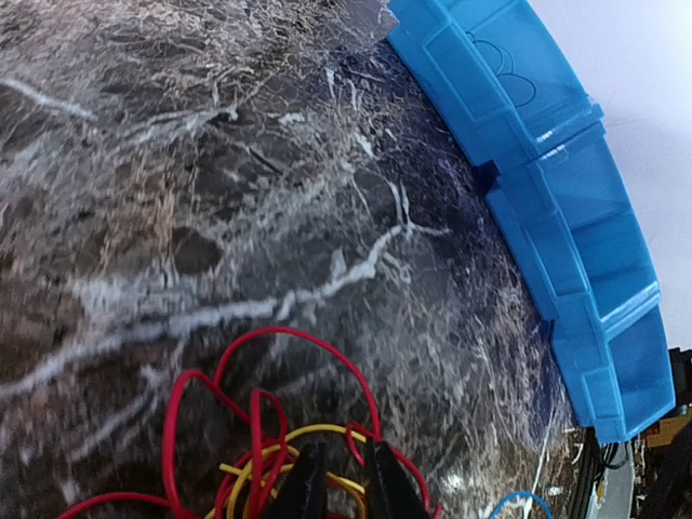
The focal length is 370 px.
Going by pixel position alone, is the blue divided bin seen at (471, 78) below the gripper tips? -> No.
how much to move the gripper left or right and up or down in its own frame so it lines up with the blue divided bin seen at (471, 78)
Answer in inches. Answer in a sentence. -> The gripper should go 3.5 inches to the right and 4.4 inches up.
